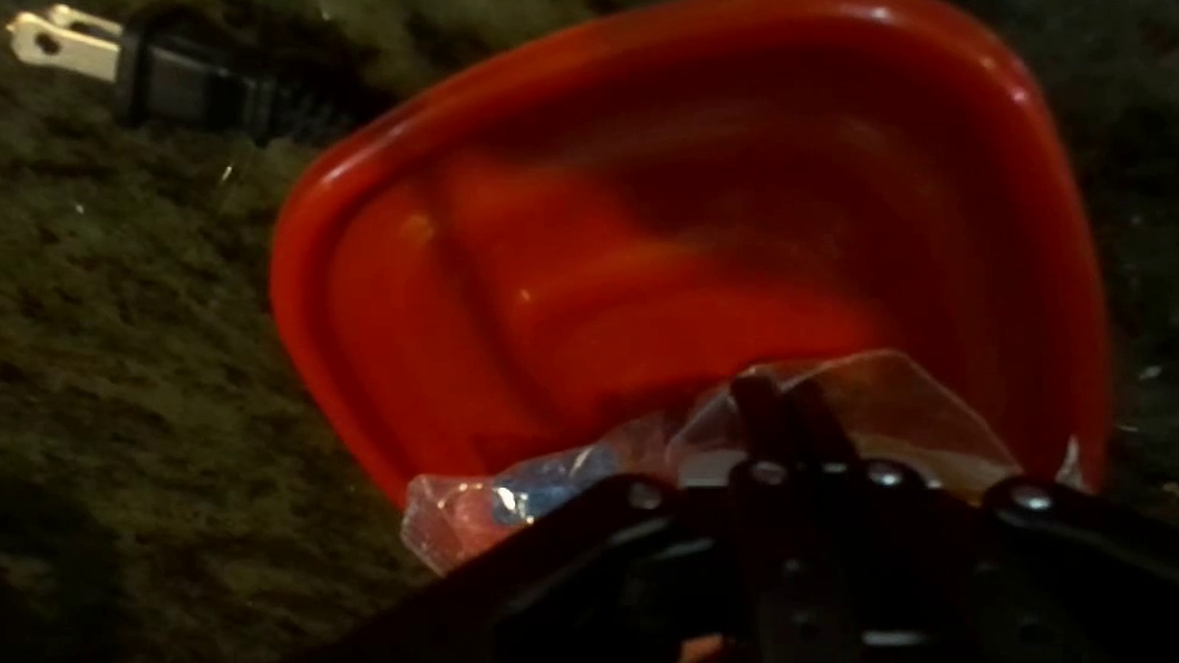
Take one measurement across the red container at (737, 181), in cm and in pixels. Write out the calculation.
Actual size ≈ 15.1 cm
Edge pixels: (274, 249), (1085, 226)
Size in the image = √((1085 − 274)² + (249 − 226)²) = 811 px
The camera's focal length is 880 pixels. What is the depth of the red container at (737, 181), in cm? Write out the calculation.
Depth = focal length × actual size ÷ size in the image = 880 × 15.1 ÷ 811 = 16.4 cm
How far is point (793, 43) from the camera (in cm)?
14.0
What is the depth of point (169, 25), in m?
0.164
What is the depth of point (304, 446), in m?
0.238
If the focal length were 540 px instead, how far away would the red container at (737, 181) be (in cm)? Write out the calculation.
Depth = focal length × actual size ÷ size in the image = 540 × 15.1 ÷ 811 = 10.1 cm
